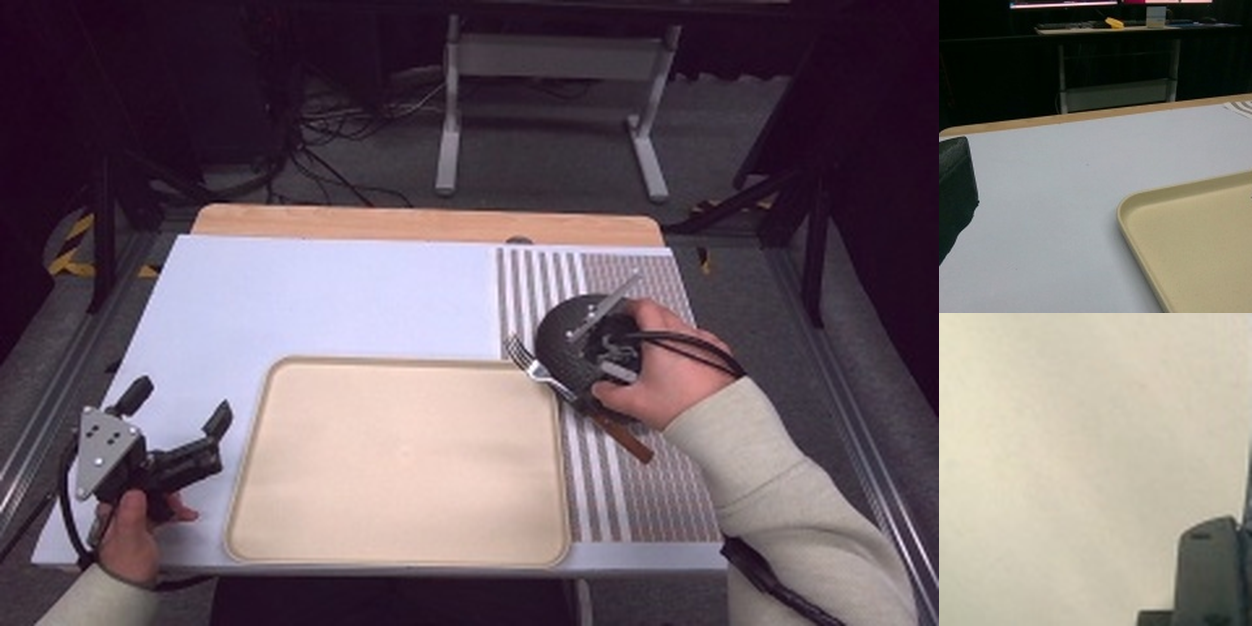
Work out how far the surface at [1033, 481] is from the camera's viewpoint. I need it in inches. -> 8.8
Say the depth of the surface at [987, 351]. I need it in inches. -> 9.2
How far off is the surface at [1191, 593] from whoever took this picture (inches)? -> 3.2
